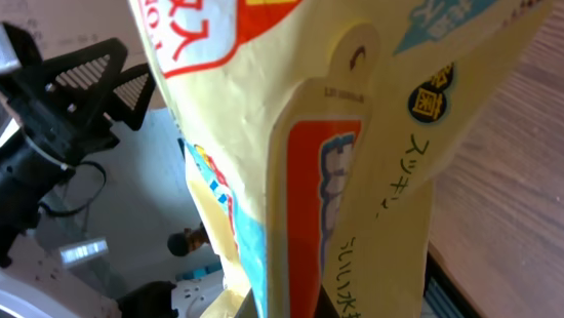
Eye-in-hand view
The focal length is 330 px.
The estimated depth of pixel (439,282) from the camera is 17.7 inches.
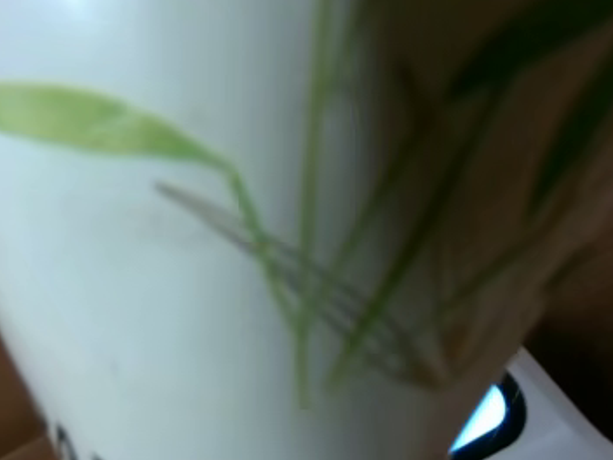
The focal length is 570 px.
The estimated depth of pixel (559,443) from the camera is 7.1 inches.
